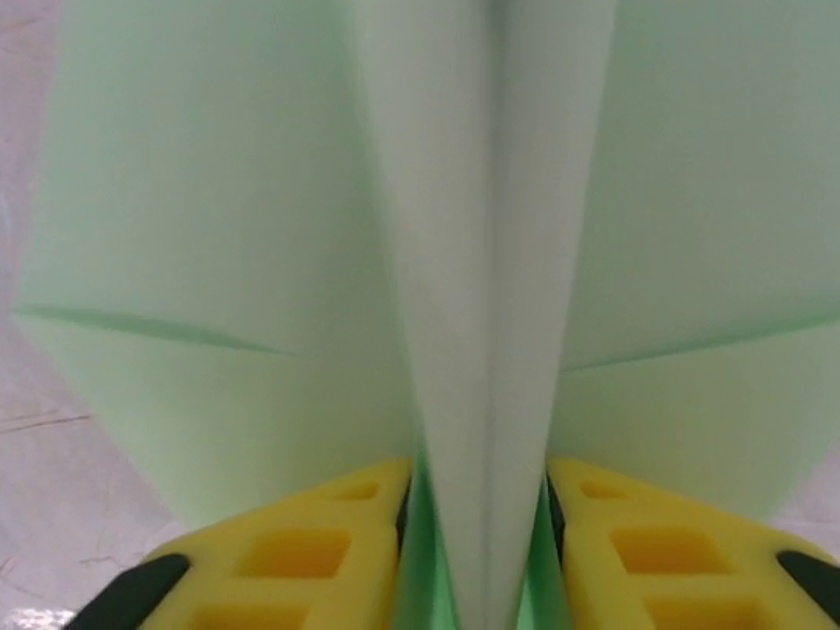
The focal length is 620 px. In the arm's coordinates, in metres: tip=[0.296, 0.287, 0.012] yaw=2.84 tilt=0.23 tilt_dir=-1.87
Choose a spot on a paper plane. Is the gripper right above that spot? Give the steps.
Paper plane: pixel (726, 161)
Going straight down, the gripper lands at: (478, 484)
Offset right in the picture: about 0.033 m
Offset up in the picture: about 0.049 m
Picture right, in the arm's axes = (cos(yaw), sin(yaw)) = (cos(2.84), sin(2.84)) = (-0.955, 0.297)
Picture up, in the arm's axes = (-sin(yaw), cos(yaw)) = (-0.297, -0.955)
Move = offset right * picture right + offset up * picture up = 0.033 * (-0.955, 0.297) + 0.049 * (-0.297, -0.955) = (-0.046, -0.037) m
Target = tip + move = (0.296, 0.287) + (-0.046, -0.037) = (0.250, 0.250) m
Length of the move = sqrt((-0.046)^2 + (-0.037)^2) = 0.059 m
Lined up (within 0.02 m)? 0.059 >= 0.02, so no
